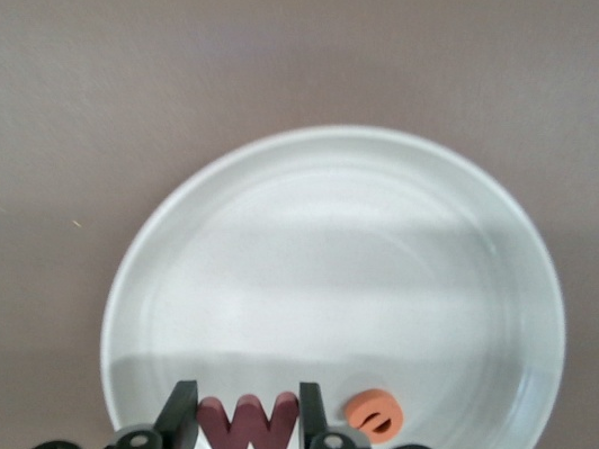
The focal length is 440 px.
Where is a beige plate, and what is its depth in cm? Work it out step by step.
Position in the image: (366, 260)
Edges: (124, 257), (564, 334)
Apparent size = sqrt((564 - 124)^2 + (334 - 257)^2) = 447 px
Real size ≈ 18.9 cm
Distance from the camera = focal length * real size / apparent size = 440 * 18.9 / 447 = 18.6 cm
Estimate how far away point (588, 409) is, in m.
0.222
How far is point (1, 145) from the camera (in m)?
0.189
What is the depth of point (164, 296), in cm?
18.8
